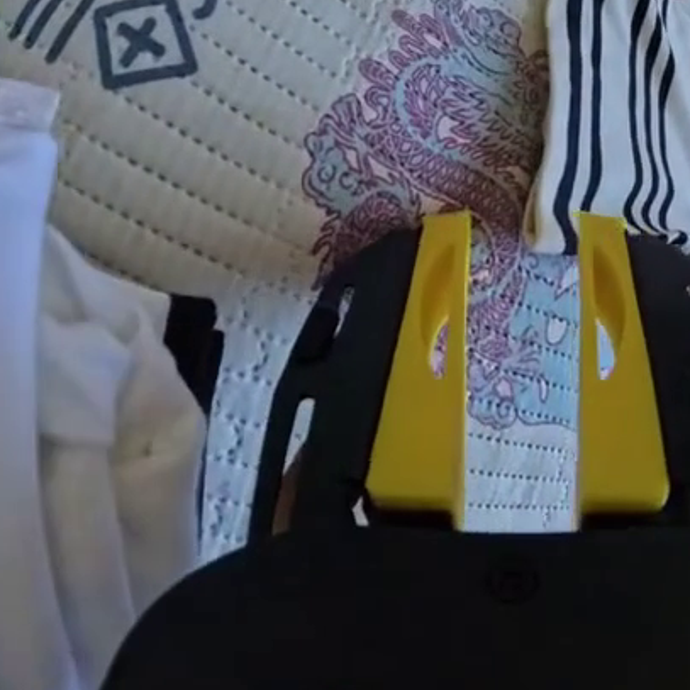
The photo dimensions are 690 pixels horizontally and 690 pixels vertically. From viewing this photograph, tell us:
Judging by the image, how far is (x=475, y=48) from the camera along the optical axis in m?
0.158

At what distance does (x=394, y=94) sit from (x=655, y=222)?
156mm

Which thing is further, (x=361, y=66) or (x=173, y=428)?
(x=361, y=66)

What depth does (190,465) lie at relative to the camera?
96 mm

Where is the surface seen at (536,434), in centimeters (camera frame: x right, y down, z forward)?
(7.5, 4.0, 18.7)

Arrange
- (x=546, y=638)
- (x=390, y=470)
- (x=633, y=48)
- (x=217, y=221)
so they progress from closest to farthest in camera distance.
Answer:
(x=546, y=638) → (x=390, y=470) → (x=217, y=221) → (x=633, y=48)

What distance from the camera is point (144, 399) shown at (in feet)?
0.298

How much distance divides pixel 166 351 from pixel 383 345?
0.140ft

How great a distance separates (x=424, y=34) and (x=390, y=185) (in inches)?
2.40

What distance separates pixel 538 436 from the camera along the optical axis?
0.188 metres

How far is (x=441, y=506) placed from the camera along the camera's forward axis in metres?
0.070

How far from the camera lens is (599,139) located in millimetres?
180

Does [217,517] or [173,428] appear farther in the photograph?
[217,517]

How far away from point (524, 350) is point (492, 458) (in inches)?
1.75

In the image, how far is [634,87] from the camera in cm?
19.0

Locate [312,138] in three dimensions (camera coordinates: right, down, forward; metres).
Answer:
(-0.013, -0.062, 0.141)

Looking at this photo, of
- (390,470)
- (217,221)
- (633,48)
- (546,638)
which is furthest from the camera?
(633,48)

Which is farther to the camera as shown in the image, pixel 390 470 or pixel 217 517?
pixel 217 517

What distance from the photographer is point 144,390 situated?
9.1 centimetres

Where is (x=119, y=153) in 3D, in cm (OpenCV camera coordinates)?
(-6.4, -4.6, 12.1)

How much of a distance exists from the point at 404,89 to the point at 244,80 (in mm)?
56

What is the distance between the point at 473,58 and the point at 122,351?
0.159m

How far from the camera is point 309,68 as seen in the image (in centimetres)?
13.6
